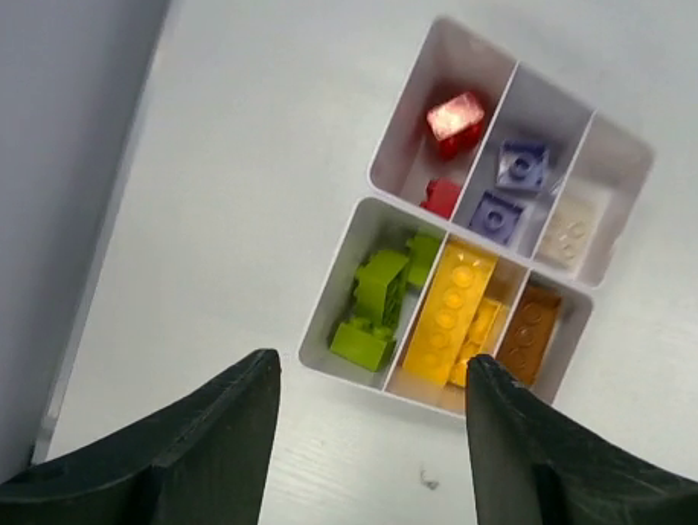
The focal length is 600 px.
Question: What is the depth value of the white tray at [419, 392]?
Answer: approx. 343 millimeters

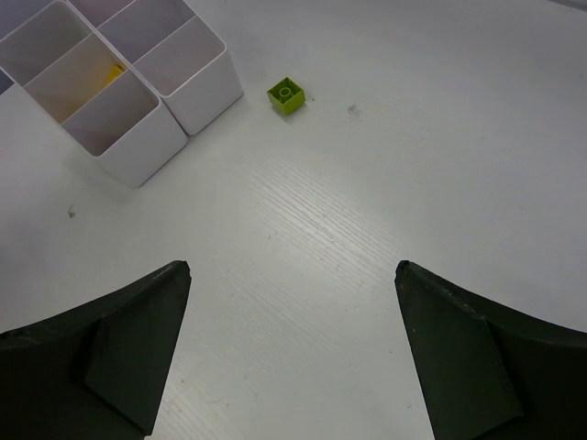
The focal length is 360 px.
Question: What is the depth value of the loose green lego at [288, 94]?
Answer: approx. 415 millimeters

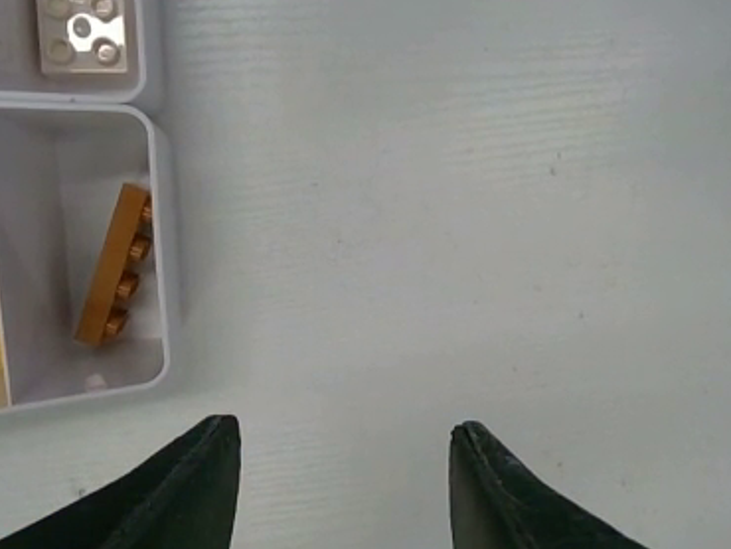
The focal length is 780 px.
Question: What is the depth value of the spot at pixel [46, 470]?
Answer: approx. 332 millimeters

